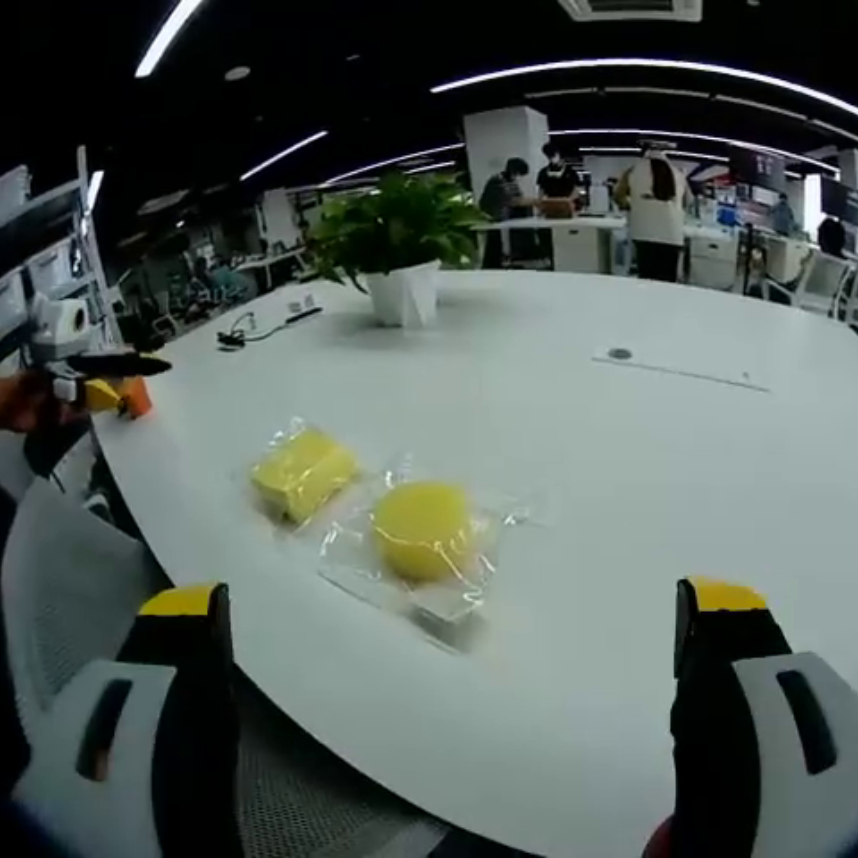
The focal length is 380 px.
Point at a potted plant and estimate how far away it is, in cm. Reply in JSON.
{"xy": [392, 233], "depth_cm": 62.2}
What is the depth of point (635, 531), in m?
0.278
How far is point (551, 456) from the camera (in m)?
0.373
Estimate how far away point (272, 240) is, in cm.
490.7
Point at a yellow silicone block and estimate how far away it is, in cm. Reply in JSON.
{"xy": [424, 540], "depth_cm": 25.9}
